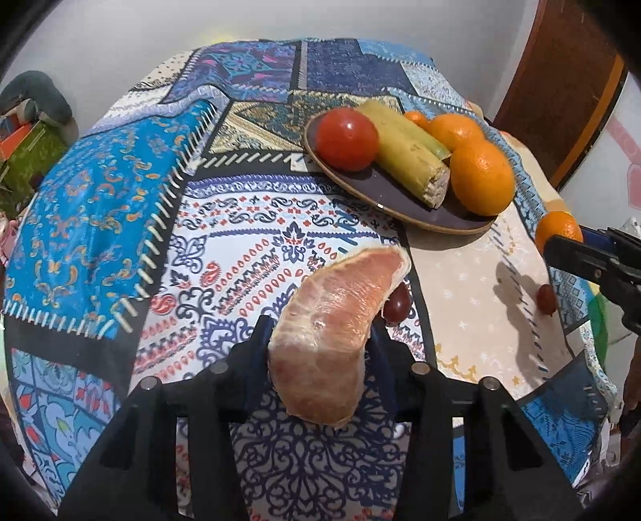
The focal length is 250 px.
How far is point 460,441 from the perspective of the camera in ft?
0.293

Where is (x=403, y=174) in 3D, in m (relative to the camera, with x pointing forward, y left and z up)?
(0.175, -0.064, 0.065)

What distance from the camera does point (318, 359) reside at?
0.318ft

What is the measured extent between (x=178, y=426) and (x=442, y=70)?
1949 mm

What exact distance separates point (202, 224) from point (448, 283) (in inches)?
6.98

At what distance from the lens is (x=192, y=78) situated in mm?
255

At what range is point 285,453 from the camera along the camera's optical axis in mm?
89

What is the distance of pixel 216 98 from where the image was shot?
22.8cm

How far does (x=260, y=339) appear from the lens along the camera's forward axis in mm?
99

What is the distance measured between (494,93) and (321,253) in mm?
2383

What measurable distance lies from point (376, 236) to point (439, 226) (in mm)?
44

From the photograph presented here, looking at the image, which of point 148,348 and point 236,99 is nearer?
point 148,348

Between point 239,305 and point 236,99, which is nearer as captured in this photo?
point 239,305

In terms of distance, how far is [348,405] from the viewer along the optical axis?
3.64 inches

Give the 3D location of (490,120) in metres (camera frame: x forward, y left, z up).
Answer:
(1.573, -1.532, 1.248)

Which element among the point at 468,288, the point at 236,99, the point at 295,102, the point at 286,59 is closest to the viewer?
the point at 468,288

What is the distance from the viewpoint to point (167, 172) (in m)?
0.160

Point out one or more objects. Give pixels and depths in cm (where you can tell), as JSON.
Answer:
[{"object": "pink pomelo segment", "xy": [336, 333], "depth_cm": 10.3}, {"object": "dark red grape", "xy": [398, 305], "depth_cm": 12.9}, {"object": "blue patchwork cloth", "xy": [100, 200]}]
